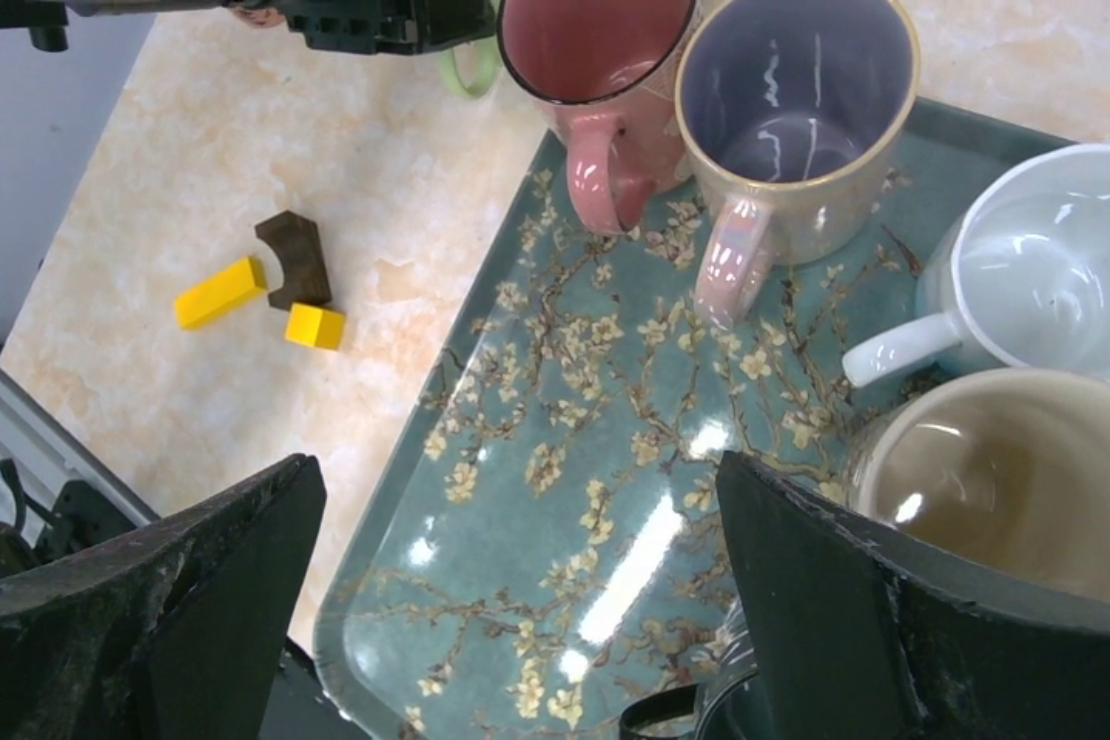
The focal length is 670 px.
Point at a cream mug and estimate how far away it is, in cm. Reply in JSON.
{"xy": [1024, 469], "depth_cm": 28.1}
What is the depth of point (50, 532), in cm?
50.9
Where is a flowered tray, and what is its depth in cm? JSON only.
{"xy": [529, 594], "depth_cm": 38.3}
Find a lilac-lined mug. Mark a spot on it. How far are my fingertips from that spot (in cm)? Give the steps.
Where the fingertips would meet: at (519, 466), depth ≈ 14.9 cm
Lilac-lined mug: at (797, 77), depth ≈ 30.6 cm
Forward = object depth - fingertip depth = 30.6 - 14.9 = 15.7 cm
Right of the fingertips ≈ 12.4 cm
Down from the fingertips ≈ -15.7 cm
Total distance = sqrt(forward^2 + right^2 + down^2) = sqrt(15.7^2 + 12.4^2 + (-15.7)^2) = 25.4 cm
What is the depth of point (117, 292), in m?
0.529
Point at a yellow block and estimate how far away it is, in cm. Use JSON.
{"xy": [235, 285], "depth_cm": 47.1}
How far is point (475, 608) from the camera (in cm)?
39.5
